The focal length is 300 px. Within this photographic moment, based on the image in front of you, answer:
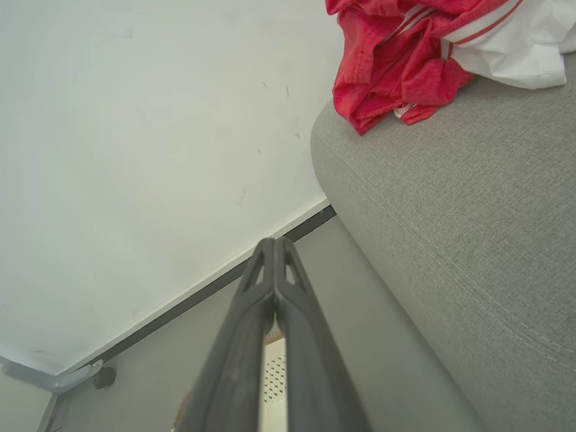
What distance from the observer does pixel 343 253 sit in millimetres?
702

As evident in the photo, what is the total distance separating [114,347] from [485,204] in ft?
3.510

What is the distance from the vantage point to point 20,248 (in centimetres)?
67.4

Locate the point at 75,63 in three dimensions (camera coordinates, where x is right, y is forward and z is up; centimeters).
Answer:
(-38.0, 52.4, 27.5)

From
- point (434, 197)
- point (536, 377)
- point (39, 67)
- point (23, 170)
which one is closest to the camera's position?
point (536, 377)

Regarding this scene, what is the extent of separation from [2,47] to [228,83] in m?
0.390

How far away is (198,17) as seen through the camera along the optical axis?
0.527m

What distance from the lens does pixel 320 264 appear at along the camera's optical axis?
2.350ft

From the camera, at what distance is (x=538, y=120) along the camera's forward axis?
0.715ft

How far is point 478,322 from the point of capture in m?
0.197

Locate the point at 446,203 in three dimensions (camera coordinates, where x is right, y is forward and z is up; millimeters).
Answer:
(129, 237, 10)

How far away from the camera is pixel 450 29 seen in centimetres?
23.9

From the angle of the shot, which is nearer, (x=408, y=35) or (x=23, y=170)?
(x=408, y=35)

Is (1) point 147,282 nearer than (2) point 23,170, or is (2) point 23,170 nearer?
(2) point 23,170

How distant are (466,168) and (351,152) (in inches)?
6.10

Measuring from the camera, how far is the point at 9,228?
0.647 meters

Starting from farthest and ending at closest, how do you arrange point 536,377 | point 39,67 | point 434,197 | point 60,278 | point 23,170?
point 60,278 > point 23,170 > point 39,67 > point 434,197 > point 536,377

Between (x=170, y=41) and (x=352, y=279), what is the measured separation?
585 millimetres

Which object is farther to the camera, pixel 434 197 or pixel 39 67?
pixel 39 67

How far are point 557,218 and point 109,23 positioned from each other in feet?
2.184

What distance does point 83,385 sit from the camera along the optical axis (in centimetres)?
91.2

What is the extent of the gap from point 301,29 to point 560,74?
1.515 feet

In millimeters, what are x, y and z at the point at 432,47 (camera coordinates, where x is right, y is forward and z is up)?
(129, 267, 151)
